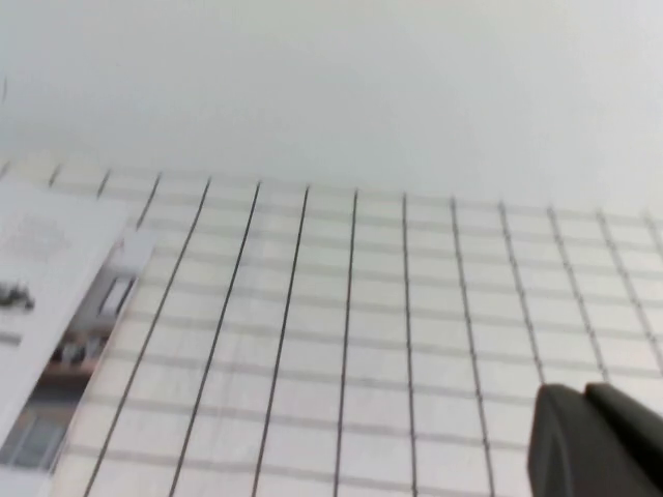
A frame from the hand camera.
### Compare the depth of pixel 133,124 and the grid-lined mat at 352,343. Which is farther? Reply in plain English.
Of pixel 133,124 and the grid-lined mat at 352,343, the one sitting further away is pixel 133,124.

